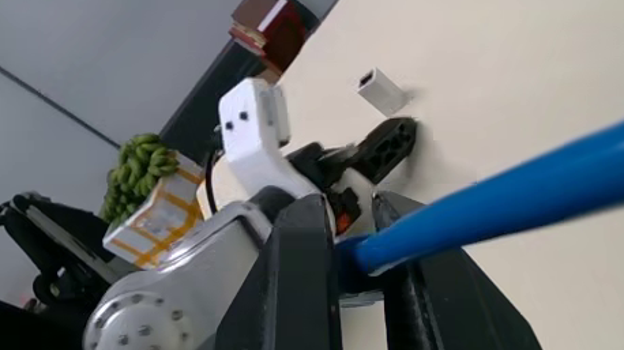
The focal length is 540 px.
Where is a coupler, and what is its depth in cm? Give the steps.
Position in the image: (380, 89)
Edges: (362, 76), (402, 108)
Apparent size = sqrt((402 - 362)**2 + (108 - 76)**2) = 51 px
Actual size ~ 4.3 cm
Distance = focal length * actual size / apparent size = 540 * 4.3 / 51 = 45.5 cm
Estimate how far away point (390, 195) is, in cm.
9.7
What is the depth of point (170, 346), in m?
0.26
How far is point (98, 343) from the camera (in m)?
0.26
